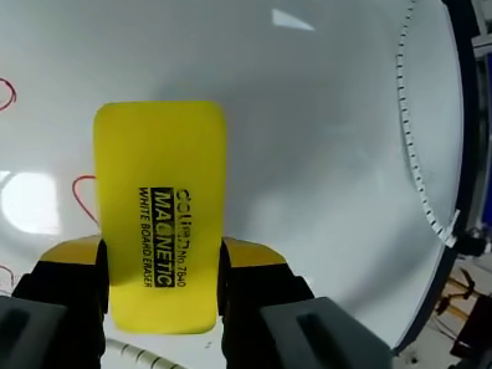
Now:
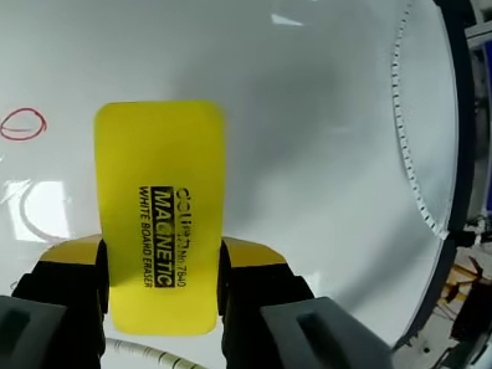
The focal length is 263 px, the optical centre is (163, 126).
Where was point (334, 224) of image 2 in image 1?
[333, 225]
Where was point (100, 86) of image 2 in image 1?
[75, 55]
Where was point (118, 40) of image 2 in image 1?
[99, 7]
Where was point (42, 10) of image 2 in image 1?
out of view
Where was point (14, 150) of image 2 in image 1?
out of view
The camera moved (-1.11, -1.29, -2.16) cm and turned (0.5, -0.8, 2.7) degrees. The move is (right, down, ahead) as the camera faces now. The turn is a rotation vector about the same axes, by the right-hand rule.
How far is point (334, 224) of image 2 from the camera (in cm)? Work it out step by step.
Match in image 1: (333, 225)
Lens distortion: too large to triangulate
Depth ≈ 18.0 cm
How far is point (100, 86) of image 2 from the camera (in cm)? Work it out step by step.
Match in image 1: (75, 55)
Lens distortion: too large to triangulate
Depth ≈ 17.7 cm
